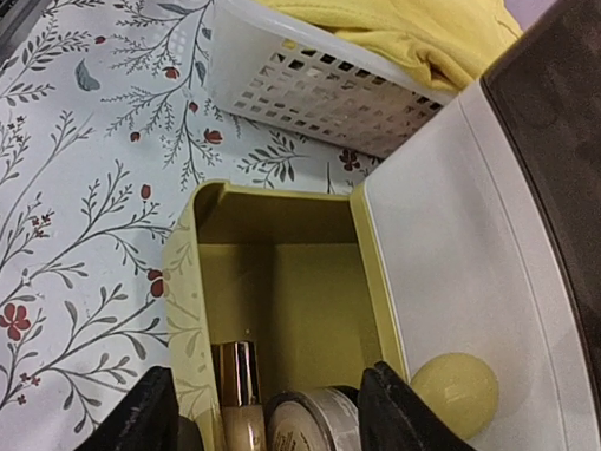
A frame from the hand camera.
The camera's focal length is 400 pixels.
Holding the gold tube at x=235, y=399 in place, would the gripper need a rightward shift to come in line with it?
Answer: Nope
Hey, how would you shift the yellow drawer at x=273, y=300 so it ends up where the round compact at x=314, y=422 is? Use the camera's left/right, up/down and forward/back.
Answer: 13 mm right, 25 mm down, 75 mm back
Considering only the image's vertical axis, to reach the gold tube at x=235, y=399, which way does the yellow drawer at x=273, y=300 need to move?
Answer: Down
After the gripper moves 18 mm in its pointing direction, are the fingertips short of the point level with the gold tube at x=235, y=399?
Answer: Yep
